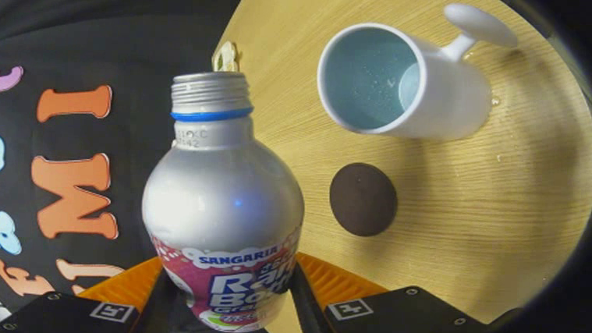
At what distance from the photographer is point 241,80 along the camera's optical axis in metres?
0.083

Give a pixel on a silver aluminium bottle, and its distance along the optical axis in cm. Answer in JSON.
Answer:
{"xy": [222, 203], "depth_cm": 7.7}

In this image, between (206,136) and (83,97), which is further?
(83,97)

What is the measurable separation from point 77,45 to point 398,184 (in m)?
0.802

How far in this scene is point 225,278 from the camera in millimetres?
86

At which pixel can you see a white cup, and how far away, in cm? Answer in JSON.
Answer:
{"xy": [405, 84], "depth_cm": 14.8}

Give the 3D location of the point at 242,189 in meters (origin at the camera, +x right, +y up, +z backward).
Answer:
(-0.017, -0.008, -0.080)

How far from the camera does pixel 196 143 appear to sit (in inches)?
3.16

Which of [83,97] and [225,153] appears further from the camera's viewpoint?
[83,97]

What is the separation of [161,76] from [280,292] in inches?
26.08

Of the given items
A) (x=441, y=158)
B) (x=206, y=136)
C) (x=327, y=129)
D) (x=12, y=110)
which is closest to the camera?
(x=206, y=136)

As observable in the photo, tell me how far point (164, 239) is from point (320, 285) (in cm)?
7.0

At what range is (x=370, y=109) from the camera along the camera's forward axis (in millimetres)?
144

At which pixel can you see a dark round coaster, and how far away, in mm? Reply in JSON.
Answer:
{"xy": [363, 199], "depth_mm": 208}

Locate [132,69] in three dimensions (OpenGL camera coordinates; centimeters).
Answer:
(-41.0, 30.1, -52.4)

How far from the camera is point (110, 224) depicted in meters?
0.531

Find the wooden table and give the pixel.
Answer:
(467, 218)

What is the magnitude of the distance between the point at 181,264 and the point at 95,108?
25.38 inches

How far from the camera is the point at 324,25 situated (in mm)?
222

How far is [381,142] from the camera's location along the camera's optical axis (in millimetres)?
190

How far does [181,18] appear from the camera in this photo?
557mm
